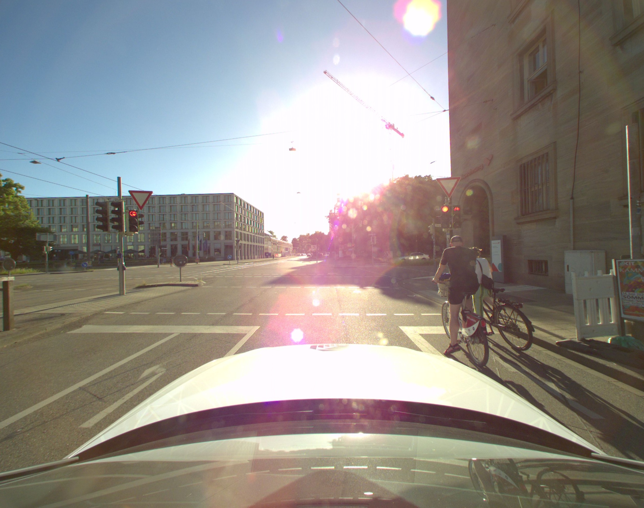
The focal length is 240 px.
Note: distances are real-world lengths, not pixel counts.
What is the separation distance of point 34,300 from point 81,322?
19.2ft

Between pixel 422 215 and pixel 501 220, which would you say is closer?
pixel 501 220

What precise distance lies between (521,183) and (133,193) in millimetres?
14799

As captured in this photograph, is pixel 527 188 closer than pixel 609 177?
No

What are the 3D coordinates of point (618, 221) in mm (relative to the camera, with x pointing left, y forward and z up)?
(-7501, 6202, 781)

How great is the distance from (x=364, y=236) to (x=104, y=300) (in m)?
39.7

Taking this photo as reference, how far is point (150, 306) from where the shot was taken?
727 cm

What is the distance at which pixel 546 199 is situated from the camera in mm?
8110

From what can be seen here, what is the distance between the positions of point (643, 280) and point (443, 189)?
5.54 meters

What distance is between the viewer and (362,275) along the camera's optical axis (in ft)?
55.0

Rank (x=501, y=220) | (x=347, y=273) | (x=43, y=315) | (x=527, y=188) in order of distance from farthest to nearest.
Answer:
(x=347, y=273) > (x=501, y=220) > (x=527, y=188) > (x=43, y=315)

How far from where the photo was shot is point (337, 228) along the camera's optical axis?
4757cm

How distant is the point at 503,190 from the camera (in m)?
10.2

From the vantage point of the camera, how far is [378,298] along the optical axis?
27.7ft

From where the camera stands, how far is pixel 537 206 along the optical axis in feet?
28.2

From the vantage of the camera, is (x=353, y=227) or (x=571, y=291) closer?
(x=571, y=291)

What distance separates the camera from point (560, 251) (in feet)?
25.5

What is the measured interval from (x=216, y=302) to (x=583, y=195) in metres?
11.6

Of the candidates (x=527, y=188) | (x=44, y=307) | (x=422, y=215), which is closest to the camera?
(x=44, y=307)

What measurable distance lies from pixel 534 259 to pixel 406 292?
4.77 m

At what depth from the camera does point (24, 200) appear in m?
42.5

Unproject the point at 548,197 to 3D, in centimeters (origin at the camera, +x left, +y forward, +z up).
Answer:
(-745, 807, 181)

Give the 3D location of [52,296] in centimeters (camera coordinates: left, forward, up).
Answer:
(1132, 996, -178)
